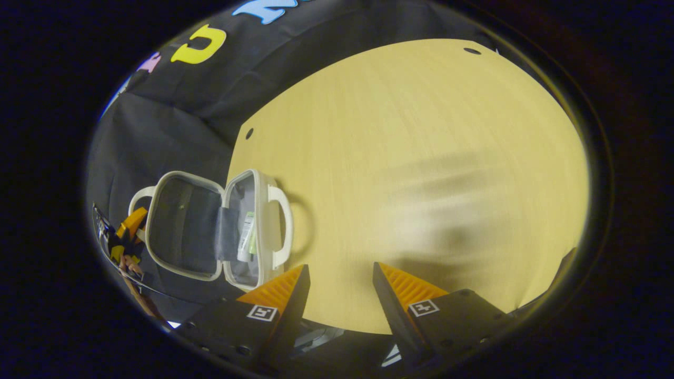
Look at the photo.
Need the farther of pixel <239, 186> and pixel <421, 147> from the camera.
pixel <239, 186>

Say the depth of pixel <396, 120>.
0.250m

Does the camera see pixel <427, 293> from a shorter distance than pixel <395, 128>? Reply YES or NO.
YES

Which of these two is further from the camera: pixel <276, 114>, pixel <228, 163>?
pixel <228, 163>

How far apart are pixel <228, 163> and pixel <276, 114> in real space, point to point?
0.792m

